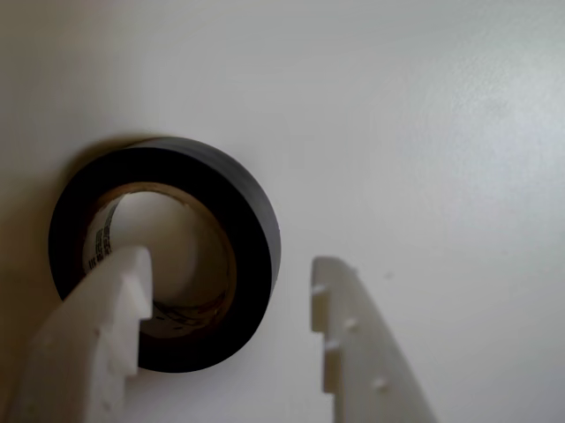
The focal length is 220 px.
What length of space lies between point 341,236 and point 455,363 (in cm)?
11.0

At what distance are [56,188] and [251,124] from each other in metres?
0.118

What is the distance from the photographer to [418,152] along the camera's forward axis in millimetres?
113

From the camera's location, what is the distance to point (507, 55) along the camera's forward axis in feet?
0.339

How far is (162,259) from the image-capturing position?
0.420 ft

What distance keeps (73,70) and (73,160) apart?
4.7 centimetres

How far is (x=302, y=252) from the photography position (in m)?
0.125

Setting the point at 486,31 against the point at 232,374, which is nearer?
the point at 486,31

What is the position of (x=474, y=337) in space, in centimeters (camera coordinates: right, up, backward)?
(12.0, -7.6, -13.0)

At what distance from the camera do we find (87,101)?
11.4cm

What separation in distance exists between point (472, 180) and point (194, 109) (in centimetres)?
15.1

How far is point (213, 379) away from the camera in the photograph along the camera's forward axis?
0.469ft

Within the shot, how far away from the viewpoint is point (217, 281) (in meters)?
0.129

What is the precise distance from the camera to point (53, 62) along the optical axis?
111 millimetres

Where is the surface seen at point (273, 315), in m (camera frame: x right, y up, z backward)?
(-0.002, -0.064, -0.133)

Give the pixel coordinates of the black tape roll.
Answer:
[207, 176]
